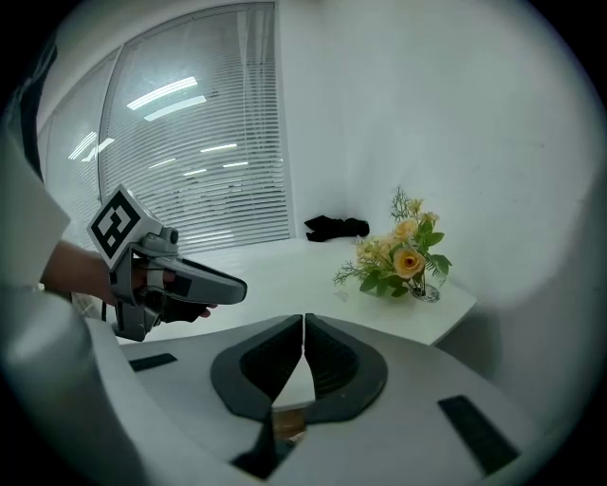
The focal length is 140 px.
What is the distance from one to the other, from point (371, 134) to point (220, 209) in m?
0.694

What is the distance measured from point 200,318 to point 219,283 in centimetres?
17.5

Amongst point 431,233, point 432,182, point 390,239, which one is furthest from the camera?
point 432,182

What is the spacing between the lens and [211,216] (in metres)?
0.588

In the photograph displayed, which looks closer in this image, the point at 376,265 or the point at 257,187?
the point at 376,265

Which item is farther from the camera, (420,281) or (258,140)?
(258,140)

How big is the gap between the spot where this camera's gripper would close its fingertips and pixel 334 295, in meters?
0.188

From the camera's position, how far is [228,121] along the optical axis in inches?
18.87

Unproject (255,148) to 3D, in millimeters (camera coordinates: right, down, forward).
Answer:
(-213, -416, 547)

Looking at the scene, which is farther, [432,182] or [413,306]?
[432,182]

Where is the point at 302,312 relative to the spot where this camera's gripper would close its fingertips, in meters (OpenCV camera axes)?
(0.003, 0.070, 0.132)

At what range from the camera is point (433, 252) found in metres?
0.292

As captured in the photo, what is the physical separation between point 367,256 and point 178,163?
0.817 meters

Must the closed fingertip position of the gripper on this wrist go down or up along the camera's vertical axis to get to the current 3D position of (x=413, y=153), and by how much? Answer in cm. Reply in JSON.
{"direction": "up", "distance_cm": 29.7}

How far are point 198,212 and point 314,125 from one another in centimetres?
66.1

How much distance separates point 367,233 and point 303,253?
0.968 ft

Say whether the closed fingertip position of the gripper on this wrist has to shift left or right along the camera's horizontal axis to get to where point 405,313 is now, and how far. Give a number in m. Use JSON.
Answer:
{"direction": "right", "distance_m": 0.178}

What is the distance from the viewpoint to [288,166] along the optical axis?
0.585 metres

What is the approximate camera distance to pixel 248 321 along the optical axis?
0.223 meters

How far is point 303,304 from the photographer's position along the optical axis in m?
0.259

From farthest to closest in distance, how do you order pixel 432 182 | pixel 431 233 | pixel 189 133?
1. pixel 189 133
2. pixel 432 182
3. pixel 431 233

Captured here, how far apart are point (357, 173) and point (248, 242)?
1.936ft

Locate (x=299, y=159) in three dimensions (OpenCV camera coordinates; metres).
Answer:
(-0.022, -0.365, 0.579)

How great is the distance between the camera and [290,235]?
0.685 metres

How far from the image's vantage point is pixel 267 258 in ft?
1.579

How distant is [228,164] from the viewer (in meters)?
0.541

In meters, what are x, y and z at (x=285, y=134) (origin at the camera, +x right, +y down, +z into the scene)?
(-0.080, -0.476, 0.538)
